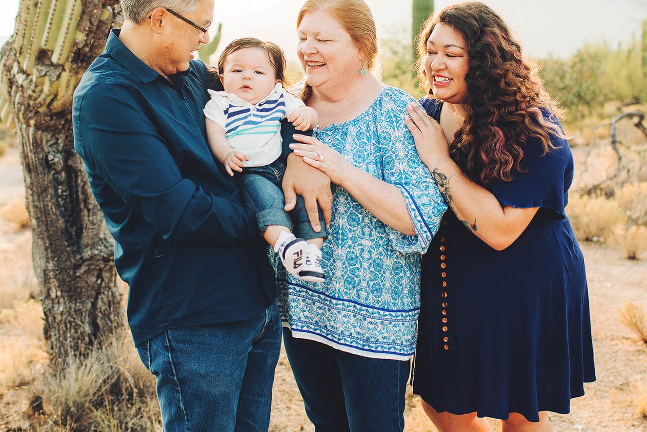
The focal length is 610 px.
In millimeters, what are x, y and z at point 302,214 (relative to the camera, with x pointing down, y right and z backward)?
(-7, -76, -2180)

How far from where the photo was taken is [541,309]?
233 centimetres

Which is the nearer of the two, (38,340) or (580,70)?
(38,340)

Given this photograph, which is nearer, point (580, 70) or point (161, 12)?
point (161, 12)

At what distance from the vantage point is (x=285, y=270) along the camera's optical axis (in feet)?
7.89

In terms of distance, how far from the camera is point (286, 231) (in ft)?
6.87

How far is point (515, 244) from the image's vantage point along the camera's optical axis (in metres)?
2.32

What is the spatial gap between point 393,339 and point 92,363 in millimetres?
2418

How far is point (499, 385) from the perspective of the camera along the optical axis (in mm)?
2326

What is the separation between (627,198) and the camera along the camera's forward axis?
29.2 ft

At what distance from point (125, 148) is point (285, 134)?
2.35 ft

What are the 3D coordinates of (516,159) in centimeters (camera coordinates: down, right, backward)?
(-21, 70, -219)

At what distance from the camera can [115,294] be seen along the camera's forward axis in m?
3.97

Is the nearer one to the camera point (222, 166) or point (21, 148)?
point (222, 166)

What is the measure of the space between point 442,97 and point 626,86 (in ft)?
75.6

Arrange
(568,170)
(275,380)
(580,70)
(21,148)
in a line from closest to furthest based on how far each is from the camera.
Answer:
(568,170) < (21,148) < (275,380) < (580,70)

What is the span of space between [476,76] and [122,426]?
3030 millimetres

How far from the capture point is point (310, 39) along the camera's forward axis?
2259 millimetres

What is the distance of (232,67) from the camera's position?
7.81ft

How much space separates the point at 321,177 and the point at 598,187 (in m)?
8.80

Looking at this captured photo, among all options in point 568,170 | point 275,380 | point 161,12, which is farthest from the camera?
point 275,380

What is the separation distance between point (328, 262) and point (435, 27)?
3.27 feet

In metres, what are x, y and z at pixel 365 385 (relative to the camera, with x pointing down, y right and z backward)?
(0.60, 0.15, -2.20)
